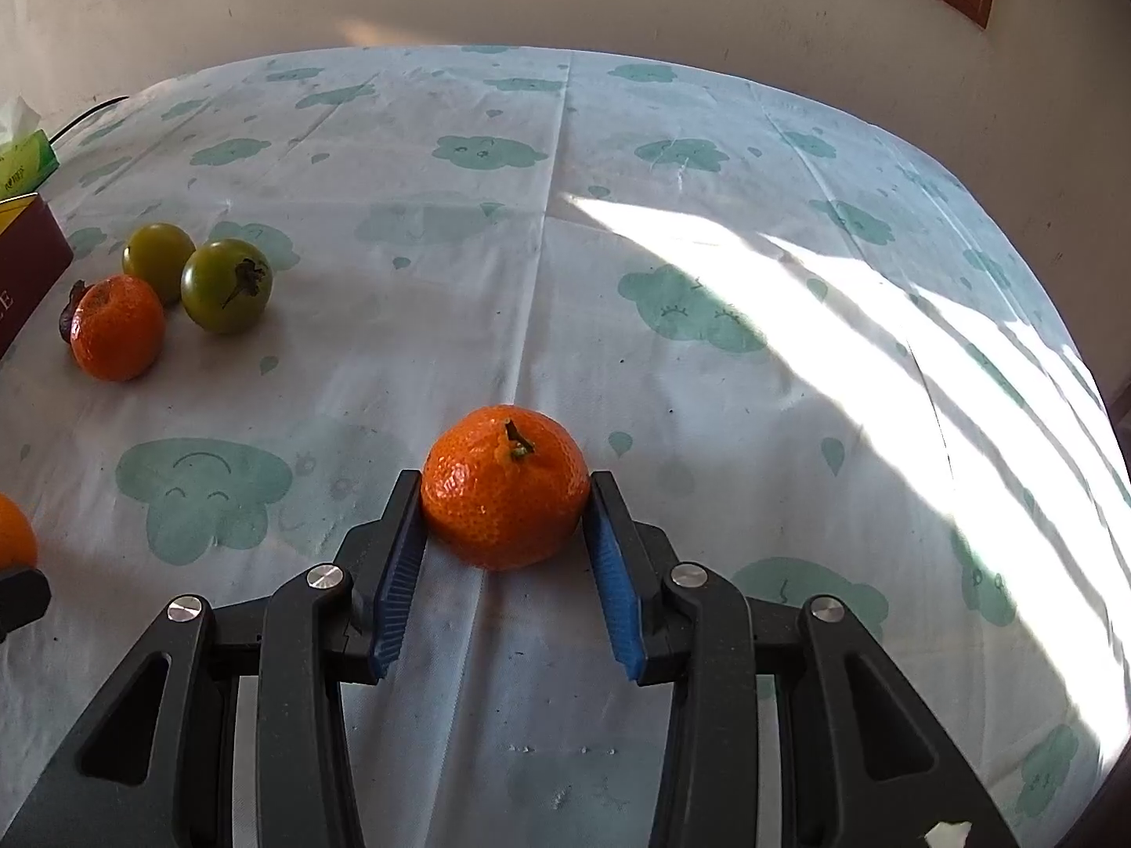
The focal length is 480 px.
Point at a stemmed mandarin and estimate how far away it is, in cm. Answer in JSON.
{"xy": [504, 486], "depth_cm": 9.7}
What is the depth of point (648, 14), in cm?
50.0
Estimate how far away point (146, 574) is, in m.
0.106
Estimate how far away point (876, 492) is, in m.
0.123
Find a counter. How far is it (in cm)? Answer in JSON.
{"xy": [665, 238], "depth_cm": 20.5}
